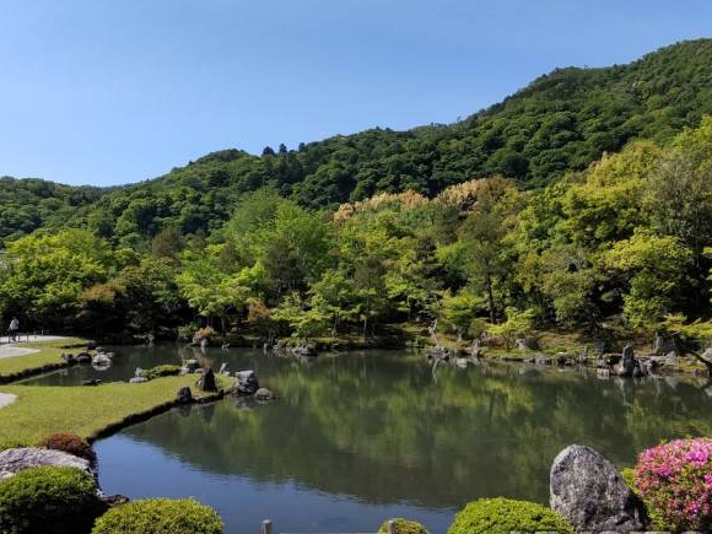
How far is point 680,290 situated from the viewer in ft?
112

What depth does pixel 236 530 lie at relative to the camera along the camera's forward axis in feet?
29.4

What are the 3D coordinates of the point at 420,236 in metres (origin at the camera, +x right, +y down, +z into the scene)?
(4.82, -2.37, 46.40)

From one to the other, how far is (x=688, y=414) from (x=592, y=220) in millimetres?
21046

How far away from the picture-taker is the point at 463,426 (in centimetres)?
1740

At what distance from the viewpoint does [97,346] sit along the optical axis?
111 ft

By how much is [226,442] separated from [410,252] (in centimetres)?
3238

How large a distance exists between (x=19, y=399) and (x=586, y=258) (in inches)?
1238

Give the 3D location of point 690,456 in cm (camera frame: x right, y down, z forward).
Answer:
(399, 229, 752)

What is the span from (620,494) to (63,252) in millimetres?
40535

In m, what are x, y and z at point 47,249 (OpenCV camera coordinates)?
(-23.08, -1.27, 41.48)

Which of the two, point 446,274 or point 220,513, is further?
point 446,274

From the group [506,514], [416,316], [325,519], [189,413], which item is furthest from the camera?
[416,316]

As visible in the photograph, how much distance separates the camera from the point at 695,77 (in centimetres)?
7799

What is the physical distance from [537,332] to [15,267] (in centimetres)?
3475

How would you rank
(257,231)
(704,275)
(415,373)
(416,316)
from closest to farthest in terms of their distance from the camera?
(415,373), (704,275), (416,316), (257,231)

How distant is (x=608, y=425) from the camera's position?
704 inches

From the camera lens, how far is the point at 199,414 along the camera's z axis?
17351 millimetres

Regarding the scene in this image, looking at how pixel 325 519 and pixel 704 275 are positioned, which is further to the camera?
pixel 704 275

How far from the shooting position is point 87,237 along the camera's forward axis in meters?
47.8

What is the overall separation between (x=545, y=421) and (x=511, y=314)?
18901mm

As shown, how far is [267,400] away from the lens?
20106 mm

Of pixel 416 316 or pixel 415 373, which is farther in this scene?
pixel 416 316
